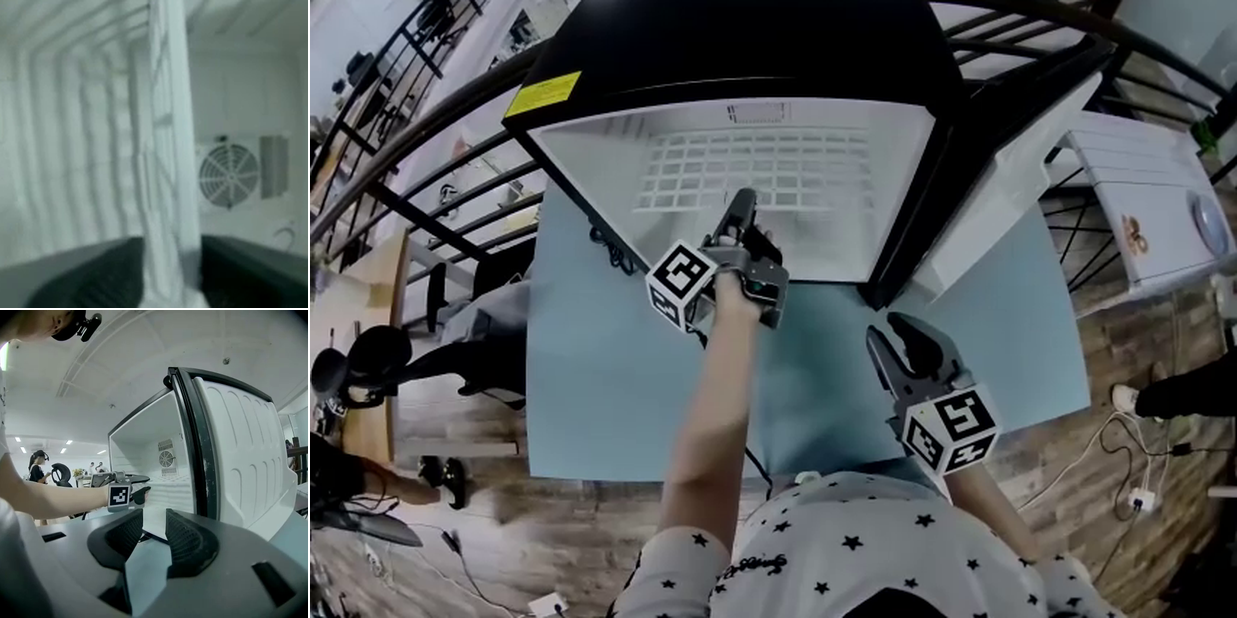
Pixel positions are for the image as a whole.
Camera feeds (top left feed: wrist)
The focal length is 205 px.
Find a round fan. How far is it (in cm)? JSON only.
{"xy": [222, 177], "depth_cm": 24.9}
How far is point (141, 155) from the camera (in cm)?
23.8
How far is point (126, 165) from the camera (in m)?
0.233
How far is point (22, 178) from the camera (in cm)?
18.4
